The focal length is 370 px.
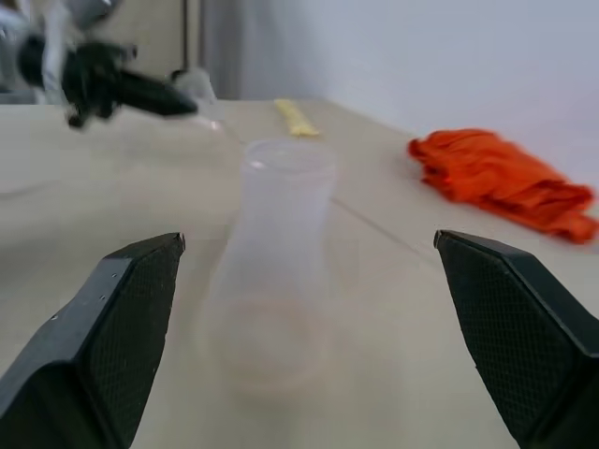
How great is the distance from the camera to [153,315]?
0.255 feet

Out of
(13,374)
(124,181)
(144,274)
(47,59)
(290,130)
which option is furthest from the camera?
(290,130)

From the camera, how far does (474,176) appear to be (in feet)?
1.621

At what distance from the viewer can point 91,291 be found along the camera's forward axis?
65mm

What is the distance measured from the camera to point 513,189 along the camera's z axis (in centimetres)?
48.5

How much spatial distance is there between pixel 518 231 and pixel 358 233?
21.8 cm

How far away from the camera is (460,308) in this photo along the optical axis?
0.290 ft

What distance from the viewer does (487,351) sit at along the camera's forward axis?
0.076 metres

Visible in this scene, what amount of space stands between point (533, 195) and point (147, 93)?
0.481 meters

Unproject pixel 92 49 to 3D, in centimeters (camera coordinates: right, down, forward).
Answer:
(-16.9, -14.6, 30.4)

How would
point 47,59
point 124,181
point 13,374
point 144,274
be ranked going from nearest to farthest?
point 13,374 → point 144,274 → point 47,59 → point 124,181

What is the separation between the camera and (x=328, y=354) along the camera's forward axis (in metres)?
0.242

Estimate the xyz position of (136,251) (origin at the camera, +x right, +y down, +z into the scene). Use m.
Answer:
(-0.034, 0.006, 0.079)

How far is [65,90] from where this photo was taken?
0.301 meters

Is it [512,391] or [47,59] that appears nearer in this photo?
[512,391]

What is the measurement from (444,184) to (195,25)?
92.7 cm

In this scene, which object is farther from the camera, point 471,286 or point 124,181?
point 124,181

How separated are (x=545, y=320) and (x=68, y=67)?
35.5 cm

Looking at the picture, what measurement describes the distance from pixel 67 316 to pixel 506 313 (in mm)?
79

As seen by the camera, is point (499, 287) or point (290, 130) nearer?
point (499, 287)

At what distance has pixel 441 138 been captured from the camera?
0.585m

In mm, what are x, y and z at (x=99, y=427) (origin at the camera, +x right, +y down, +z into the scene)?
(-32, 33, 60)

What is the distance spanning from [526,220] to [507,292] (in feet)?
1.579
